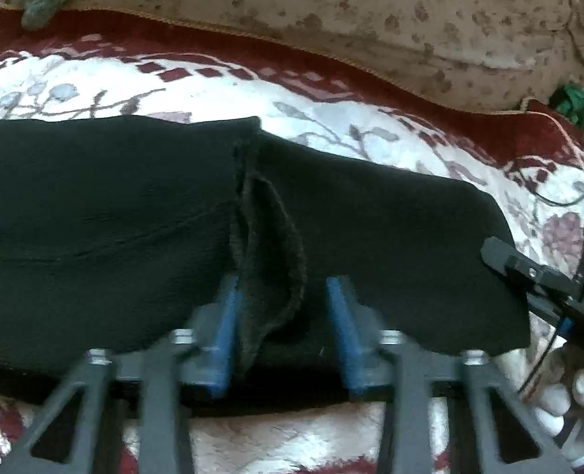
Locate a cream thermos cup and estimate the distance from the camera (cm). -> not found
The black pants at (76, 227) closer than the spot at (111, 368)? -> no
